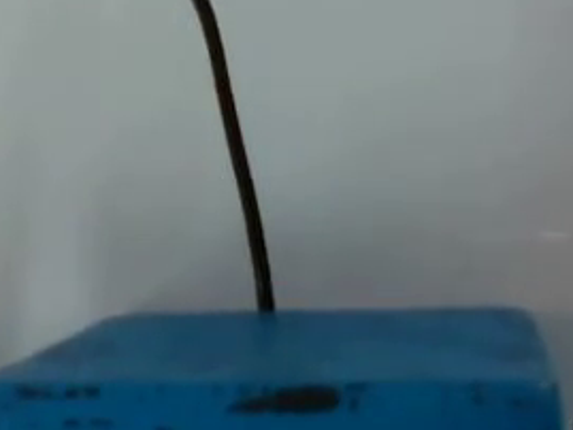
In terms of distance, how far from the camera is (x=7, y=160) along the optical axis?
6.59 inches

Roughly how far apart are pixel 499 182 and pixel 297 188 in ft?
0.079

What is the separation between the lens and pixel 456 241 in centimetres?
15.9

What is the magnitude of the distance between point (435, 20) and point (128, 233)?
0.047 meters

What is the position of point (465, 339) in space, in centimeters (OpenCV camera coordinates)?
(1.7, 1.2, 13.1)

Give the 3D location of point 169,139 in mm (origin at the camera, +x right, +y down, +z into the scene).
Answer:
(-15, -10, 164)

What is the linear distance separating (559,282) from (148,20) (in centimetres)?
6.0

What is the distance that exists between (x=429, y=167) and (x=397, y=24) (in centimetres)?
1.8

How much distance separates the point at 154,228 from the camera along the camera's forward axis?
164 mm

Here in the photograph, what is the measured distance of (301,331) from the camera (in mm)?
140

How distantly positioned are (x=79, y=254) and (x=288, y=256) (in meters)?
0.027

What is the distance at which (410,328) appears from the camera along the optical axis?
0.139m

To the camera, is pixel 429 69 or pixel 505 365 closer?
pixel 505 365

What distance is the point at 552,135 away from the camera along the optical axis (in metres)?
0.157

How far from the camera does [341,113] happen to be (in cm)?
16.1

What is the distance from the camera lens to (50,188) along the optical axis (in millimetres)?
167

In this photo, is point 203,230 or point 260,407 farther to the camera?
point 203,230

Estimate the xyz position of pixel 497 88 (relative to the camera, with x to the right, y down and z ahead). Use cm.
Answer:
(2.5, -1.5, 15.8)

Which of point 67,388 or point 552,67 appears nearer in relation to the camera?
point 67,388

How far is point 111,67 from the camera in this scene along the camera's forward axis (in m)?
0.165

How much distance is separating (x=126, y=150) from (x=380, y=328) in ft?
0.145
